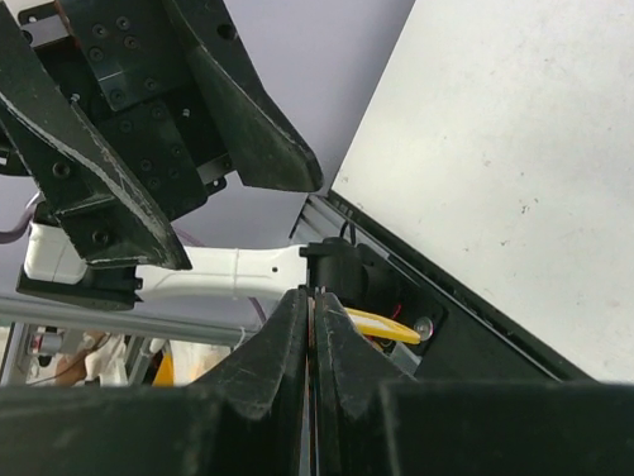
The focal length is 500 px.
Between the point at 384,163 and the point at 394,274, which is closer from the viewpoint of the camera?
the point at 394,274

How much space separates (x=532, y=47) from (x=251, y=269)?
417 millimetres

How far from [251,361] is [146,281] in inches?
19.52

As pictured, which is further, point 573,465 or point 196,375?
point 196,375

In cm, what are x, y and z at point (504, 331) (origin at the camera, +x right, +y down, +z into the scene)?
(20.0, 10.0, 53.0)

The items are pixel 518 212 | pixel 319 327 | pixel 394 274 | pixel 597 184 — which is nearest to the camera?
pixel 319 327

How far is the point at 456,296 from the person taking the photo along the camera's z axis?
59.0cm

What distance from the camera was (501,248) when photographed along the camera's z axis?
552 millimetres

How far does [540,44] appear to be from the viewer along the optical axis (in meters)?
0.568

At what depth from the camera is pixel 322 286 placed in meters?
0.573

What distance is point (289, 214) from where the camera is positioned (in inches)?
35.69

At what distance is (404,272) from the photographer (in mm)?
666

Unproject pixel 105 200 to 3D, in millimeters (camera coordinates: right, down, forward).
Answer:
(-81, -14, 190)

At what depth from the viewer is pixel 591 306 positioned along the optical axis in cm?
45.7

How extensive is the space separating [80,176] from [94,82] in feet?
0.138

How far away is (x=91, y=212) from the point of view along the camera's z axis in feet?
0.650

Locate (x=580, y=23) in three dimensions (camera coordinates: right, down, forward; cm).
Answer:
(28.5, -23.2, 53.2)

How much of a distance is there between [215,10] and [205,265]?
0.397 meters

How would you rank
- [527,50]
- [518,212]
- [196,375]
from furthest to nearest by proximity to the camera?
[196,375] > [527,50] > [518,212]

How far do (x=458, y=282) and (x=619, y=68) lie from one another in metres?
0.277

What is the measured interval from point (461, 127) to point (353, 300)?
0.265m

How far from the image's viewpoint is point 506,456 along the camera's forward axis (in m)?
0.031

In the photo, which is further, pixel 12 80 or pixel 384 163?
pixel 384 163
